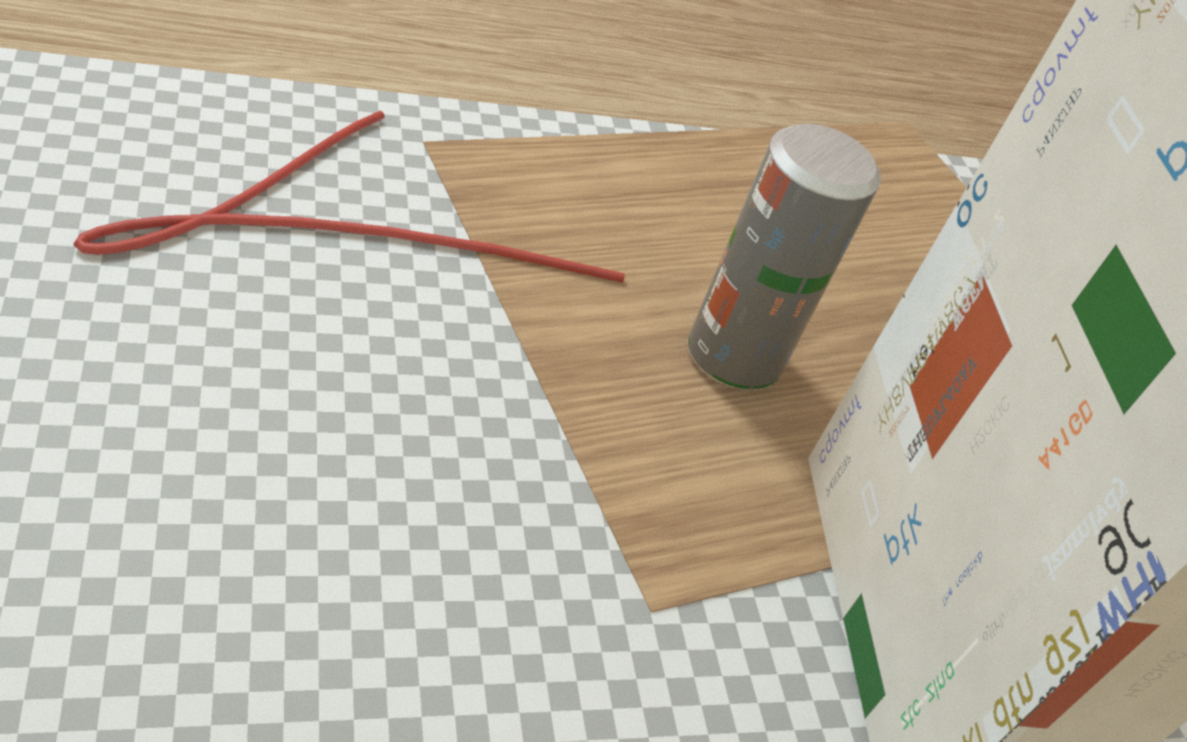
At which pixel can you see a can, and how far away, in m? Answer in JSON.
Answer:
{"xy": [782, 254], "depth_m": 0.530}

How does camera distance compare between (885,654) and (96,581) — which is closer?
(96,581)

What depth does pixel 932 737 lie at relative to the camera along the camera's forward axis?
42.3cm

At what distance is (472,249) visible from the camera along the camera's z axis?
619 mm

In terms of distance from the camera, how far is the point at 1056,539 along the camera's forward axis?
0.367m

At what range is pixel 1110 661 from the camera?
346 mm

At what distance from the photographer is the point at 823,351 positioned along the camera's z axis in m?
0.634

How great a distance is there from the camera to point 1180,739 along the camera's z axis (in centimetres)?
51.1

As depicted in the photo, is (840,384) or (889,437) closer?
(889,437)

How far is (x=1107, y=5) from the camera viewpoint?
38.0cm

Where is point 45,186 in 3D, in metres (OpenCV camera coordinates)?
(-0.274, -0.092, 0.578)

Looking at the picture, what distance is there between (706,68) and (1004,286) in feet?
6.180

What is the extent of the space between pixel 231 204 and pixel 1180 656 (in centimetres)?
47.1

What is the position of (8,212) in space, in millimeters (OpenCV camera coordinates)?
(-284, -77, 559)

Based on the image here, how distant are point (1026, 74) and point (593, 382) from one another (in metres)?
2.284

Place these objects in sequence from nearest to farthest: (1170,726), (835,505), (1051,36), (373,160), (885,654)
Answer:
(1170,726)
(885,654)
(835,505)
(373,160)
(1051,36)

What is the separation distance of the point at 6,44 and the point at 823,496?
165.8 cm

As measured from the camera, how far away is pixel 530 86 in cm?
202.2
